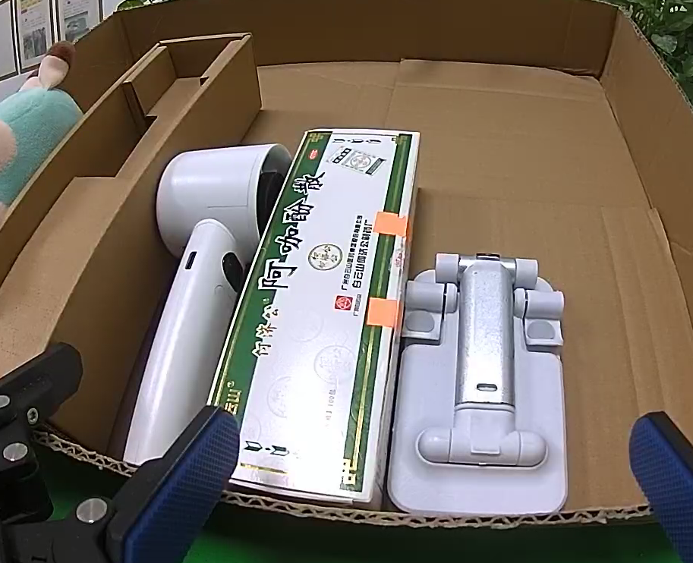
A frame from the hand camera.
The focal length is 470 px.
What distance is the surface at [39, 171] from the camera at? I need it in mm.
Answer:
about 212 mm
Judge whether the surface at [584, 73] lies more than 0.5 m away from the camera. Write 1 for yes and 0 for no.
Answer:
0
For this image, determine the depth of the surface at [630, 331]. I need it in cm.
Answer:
about 18.6 cm
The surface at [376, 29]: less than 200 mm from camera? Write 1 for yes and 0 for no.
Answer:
0
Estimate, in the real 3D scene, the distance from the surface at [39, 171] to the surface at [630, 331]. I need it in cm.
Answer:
about 31.4 cm
